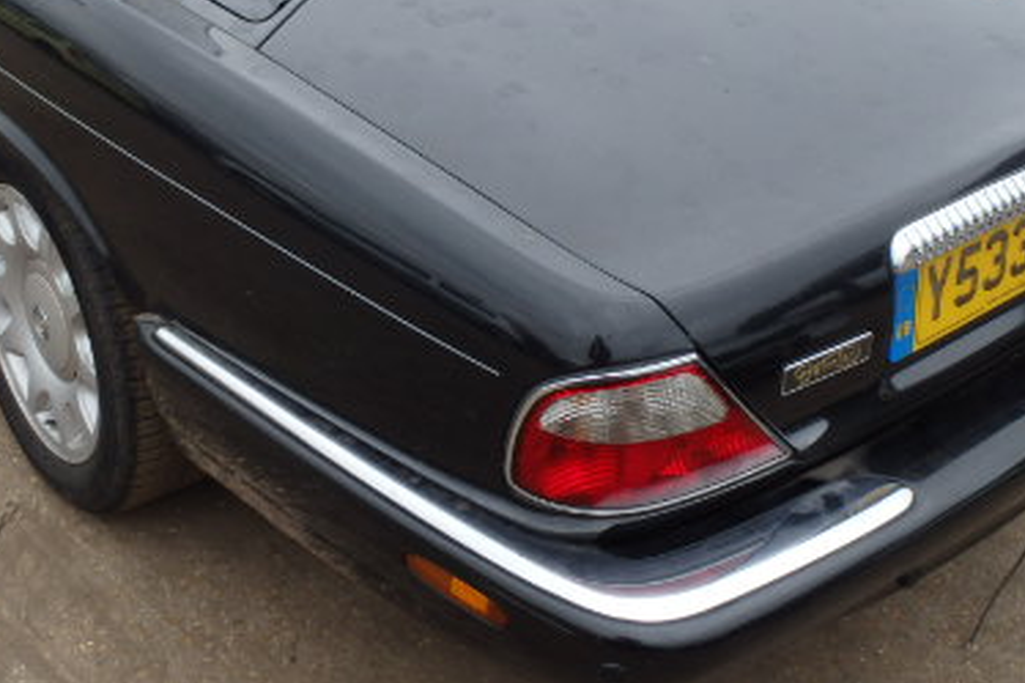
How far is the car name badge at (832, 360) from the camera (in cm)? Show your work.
Endpoints: (779, 385), (874, 343)
Actual size ≈ 11.3 cm
Apparent size = √((874 - 779)² + (385 - 343)²) = 104 px
Focal length ≈ 1420 px
Depth = focal length · actual size / apparent size = 1420 · 11.3 / 104 = 154.3 cm
